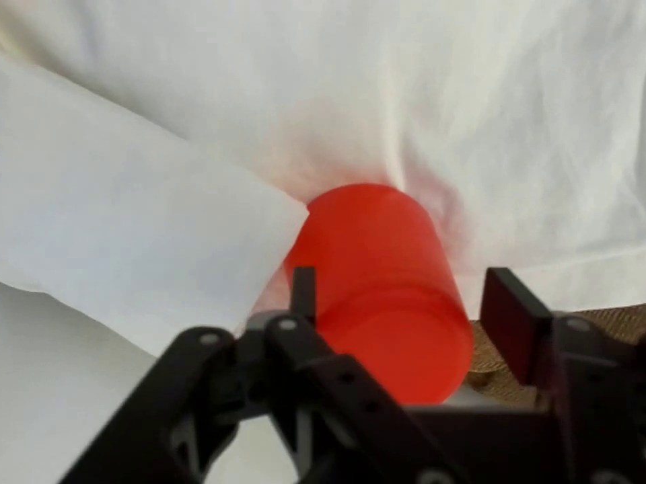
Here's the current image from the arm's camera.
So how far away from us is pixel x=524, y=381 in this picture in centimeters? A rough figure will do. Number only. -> 14
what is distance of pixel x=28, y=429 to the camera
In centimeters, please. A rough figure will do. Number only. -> 28
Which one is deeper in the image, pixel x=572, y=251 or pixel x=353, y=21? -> pixel x=572, y=251
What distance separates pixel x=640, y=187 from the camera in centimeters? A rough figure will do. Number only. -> 22
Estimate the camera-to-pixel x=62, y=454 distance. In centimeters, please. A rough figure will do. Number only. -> 28
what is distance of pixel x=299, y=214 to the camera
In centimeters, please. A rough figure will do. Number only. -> 19
